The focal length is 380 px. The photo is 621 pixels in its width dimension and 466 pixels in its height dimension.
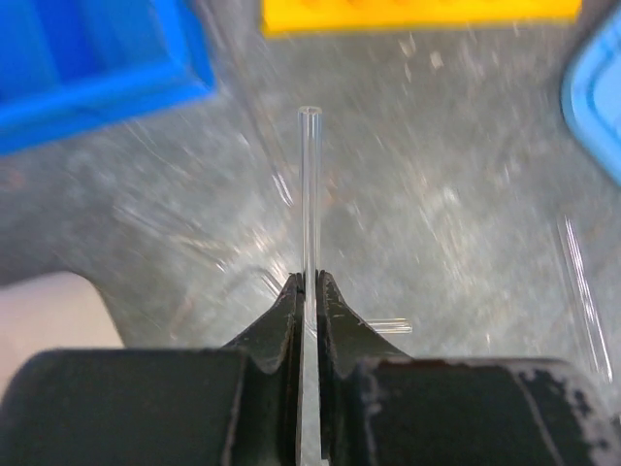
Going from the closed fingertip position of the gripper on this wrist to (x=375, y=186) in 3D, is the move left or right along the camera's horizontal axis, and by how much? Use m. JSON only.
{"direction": "right", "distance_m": 0.050}

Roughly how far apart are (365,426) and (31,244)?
0.37m

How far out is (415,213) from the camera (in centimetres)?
30.9

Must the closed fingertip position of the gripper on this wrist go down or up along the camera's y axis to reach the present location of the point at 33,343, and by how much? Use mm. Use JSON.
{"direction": "down", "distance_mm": 48}

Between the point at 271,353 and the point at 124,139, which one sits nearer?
the point at 271,353

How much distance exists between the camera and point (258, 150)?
0.30 metres

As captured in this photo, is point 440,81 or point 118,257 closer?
point 440,81

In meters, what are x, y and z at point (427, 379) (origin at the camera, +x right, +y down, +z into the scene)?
(0.010, 0.012, 0.032)

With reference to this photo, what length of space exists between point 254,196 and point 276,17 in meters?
0.13

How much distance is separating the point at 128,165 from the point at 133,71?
0.361 feet

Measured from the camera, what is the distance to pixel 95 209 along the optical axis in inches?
12.22

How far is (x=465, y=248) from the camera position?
314 mm

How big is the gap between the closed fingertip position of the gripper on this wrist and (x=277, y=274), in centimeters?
17.3

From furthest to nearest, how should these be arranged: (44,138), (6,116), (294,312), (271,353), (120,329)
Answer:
(120,329)
(44,138)
(6,116)
(294,312)
(271,353)

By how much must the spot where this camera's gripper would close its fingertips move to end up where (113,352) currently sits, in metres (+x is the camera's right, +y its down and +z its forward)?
(-0.017, -0.009, -0.115)

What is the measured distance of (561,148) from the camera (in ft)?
0.98

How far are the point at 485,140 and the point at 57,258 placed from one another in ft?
1.20

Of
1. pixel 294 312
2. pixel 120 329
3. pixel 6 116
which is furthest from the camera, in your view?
pixel 120 329

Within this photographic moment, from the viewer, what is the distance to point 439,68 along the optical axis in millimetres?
291

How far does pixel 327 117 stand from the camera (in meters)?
0.30

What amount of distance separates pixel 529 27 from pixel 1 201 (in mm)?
442

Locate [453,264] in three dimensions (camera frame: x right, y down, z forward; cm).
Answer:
(11.4, 2.5, 31.6)

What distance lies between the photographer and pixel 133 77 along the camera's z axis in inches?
8.38

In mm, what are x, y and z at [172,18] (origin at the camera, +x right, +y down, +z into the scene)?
(-80, -119, 208)

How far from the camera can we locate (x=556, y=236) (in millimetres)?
312

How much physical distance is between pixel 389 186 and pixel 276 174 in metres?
0.09

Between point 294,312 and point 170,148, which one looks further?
point 170,148
